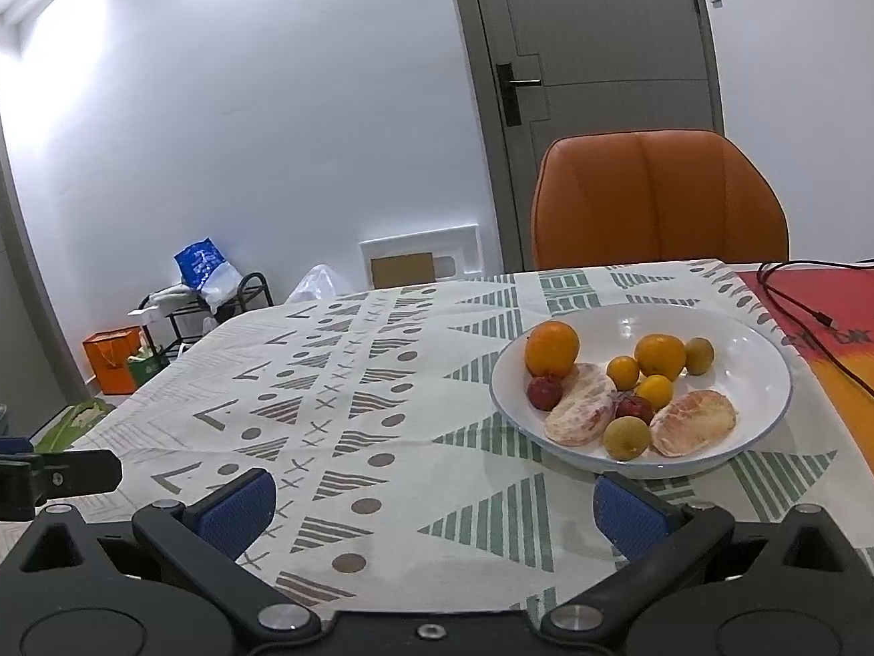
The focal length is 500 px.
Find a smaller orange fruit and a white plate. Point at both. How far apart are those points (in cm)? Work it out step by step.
Smaller orange fruit: at (552, 345), depth ≈ 35.1 cm
White plate: at (749, 369), depth ≈ 30.3 cm
Offset across the image ≈ 14.0 cm
Depth offset = 35.1 − 30.3 = 4.8 cm
Straight-line distance = √(offset across the image² + depth offset²) = √(14.0² + 4.8²) = 14.8 cm
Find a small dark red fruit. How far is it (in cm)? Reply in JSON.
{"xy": [545, 391], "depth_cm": 33.8}
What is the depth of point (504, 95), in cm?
157.4
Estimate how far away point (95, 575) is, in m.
0.06
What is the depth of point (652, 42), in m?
1.37
